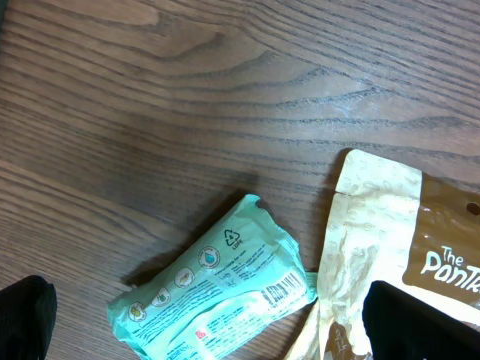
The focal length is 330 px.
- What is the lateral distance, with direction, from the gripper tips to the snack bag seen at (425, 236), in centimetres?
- Right 11.8 cm.
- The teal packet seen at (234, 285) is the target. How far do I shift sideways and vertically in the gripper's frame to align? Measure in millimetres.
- Right 18 mm, down 68 mm.
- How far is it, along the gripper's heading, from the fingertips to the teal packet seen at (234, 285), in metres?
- 0.075 m.
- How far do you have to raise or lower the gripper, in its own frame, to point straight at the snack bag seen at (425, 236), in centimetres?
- Down 3.0 cm.
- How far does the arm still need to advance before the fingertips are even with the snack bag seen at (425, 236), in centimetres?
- 7.0 cm.
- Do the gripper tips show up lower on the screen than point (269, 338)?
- No.
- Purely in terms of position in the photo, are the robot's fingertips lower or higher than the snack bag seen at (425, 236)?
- Lower.
